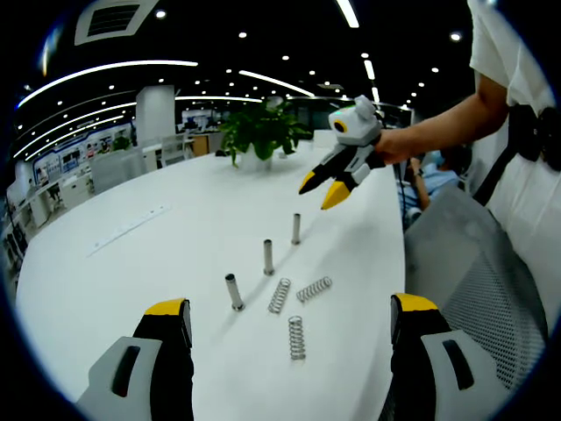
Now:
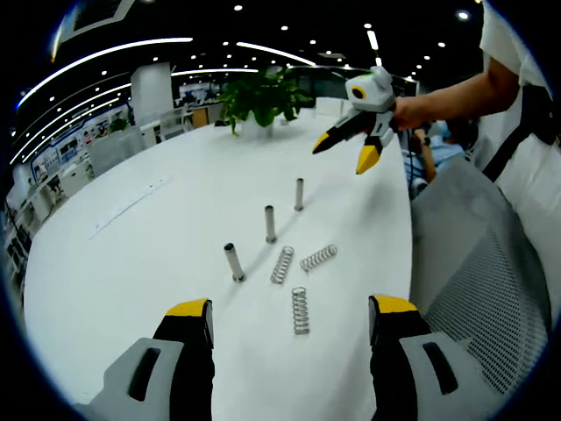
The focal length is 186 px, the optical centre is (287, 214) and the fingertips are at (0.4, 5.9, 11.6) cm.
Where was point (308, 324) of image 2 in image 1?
[304, 350]
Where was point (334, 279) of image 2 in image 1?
[329, 309]
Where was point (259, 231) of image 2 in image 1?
[258, 263]
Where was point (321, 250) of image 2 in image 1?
[316, 282]
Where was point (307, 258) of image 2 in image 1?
[303, 289]
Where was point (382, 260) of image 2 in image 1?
[375, 290]
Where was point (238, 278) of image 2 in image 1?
[237, 307]
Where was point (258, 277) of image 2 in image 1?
[256, 306]
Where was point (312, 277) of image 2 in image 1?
[308, 307]
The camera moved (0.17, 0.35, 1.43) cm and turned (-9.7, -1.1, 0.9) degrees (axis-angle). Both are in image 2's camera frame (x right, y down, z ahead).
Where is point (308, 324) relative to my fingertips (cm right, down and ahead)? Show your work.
Match in image 1: (304, 350)
Lens distortion: too large to triangulate
Depth: about 17.0 cm
Right of the camera: about 2.2 cm
Down from the camera: about 11.5 cm
Offset = (right, down, depth) - fingertips = (2.2, 11.5, 17.0) - (0.4, 5.9, 11.6) = (1.8, 5.6, 5.4) cm
Between the fingers? no
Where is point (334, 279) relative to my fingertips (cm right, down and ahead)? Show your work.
Match in image 1: (329, 309)
Lens distortion: too large to triangulate
Depth: about 21.5 cm
Right of the camera: about 5.8 cm
Down from the camera: about 8.0 cm
Offset = (right, down, depth) - fingertips = (5.8, 8.0, 21.5) - (0.4, 5.9, 11.6) = (5.4, 2.1, 9.9) cm
Between the fingers? no
